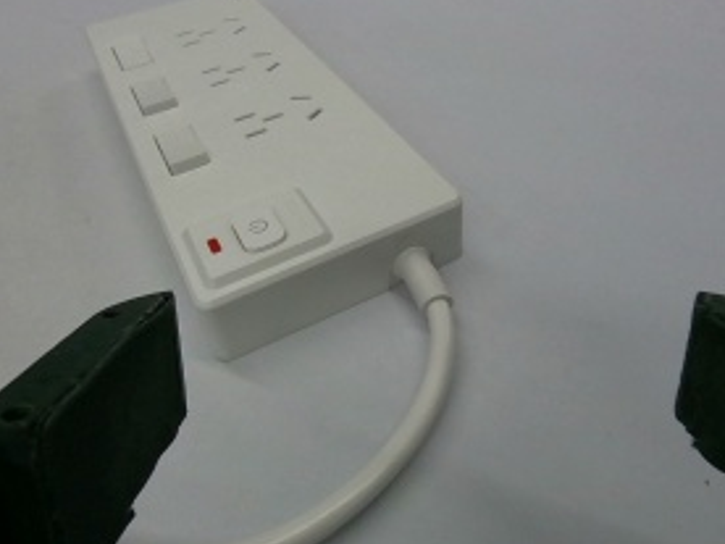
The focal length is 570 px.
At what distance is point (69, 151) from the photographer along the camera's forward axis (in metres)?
0.255

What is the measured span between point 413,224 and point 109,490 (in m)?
0.117

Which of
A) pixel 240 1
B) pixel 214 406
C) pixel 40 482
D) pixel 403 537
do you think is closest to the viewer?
pixel 40 482

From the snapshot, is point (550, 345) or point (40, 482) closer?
point (40, 482)

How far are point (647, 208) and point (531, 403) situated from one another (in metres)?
0.093

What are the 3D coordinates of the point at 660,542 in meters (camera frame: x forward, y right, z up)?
(0.126, 0.067, -0.061)

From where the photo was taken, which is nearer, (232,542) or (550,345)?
(232,542)

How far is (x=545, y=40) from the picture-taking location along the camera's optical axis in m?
0.290

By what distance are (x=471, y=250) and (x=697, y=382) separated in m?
0.109

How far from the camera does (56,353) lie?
0.247ft

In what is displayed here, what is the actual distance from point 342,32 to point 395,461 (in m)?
0.250

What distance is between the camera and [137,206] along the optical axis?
22.4cm

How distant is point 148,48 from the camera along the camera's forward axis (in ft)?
0.870

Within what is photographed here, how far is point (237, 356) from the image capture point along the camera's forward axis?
0.171 meters

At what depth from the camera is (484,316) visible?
0.174 metres

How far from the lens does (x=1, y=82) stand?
12.08 inches

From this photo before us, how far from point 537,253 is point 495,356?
0.148 ft

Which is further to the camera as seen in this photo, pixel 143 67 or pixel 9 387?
pixel 143 67

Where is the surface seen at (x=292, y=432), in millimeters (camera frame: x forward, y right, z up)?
(153, -18, -43)

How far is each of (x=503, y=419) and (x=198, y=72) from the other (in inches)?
7.43

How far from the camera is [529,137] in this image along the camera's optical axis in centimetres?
23.5

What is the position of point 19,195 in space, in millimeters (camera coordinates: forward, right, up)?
(236, -140, 31)

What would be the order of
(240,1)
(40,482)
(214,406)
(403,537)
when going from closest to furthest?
(40,482) < (403,537) < (214,406) < (240,1)
